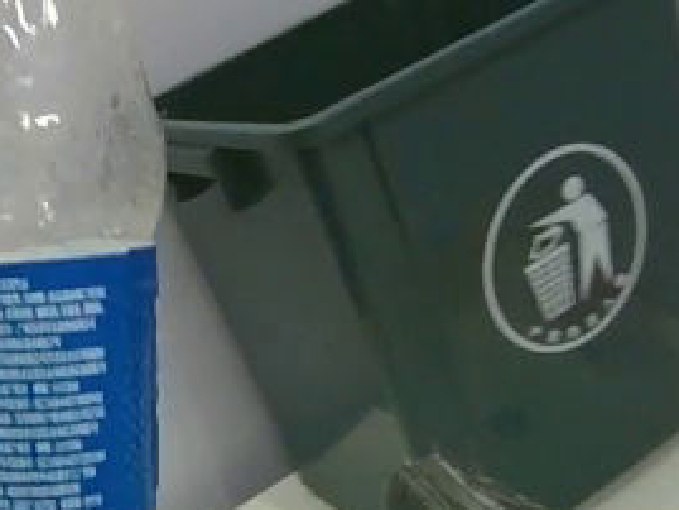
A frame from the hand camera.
From this vantage point, how far off is pixel [23, 142]?
0.210 m
how much further back is pixel [604, 294] compared to pixel [468, 69]
0.106 m
farther from camera: pixel [612, 44] or pixel [256, 410]?
pixel [256, 410]
Given 1 m, is pixel [339, 155] nearer the camera than that?
yes
Estimate the distance that separates pixel [256, 410] and pixel [612, 44].
0.430 m
0.4 m: is pixel [675, 374] farther than that from the camera?
yes
In three-dimensional space, how far apart are pixel [675, 374] and pixel [23, 142]?
0.675 m
